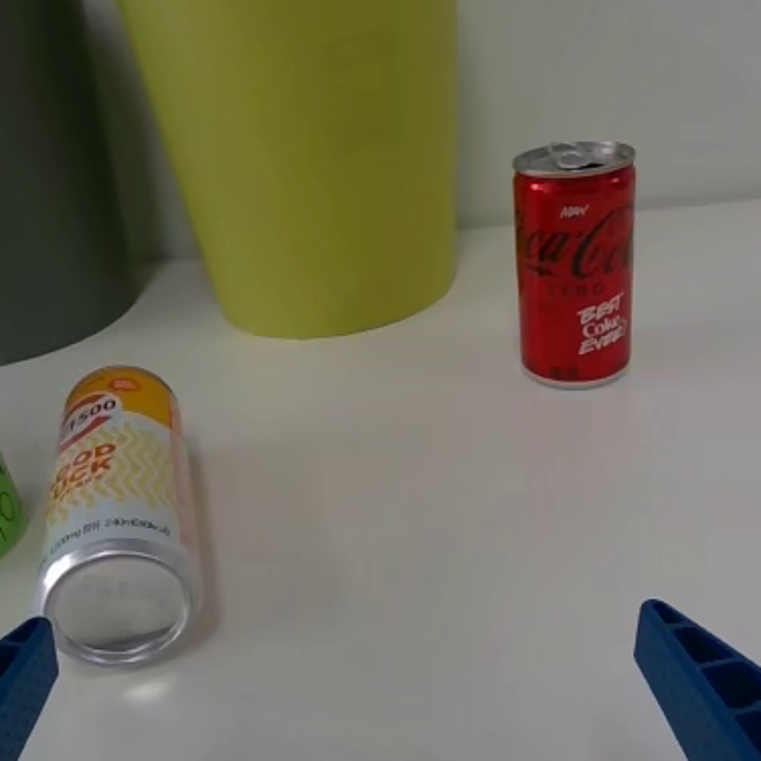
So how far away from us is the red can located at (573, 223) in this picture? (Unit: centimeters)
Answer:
33.6 cm.
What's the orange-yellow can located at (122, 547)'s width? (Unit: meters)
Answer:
0.049 m or so.
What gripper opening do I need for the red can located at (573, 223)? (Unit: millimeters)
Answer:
Approximately 49 mm.
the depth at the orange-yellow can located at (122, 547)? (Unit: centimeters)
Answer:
It's roughly 24.4 cm from the lens.
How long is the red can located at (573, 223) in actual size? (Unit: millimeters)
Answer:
Estimated 111 mm.
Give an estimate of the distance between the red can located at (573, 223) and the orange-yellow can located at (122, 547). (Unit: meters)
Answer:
Around 0.224 m, point to point.
